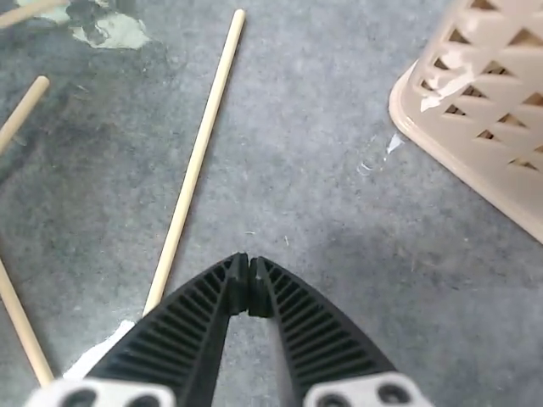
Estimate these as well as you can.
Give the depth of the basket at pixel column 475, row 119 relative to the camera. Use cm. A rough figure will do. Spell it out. Fourteen centimetres.
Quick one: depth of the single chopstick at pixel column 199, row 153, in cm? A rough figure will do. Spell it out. Nineteen centimetres.
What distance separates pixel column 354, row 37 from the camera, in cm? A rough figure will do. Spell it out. Twenty centimetres.
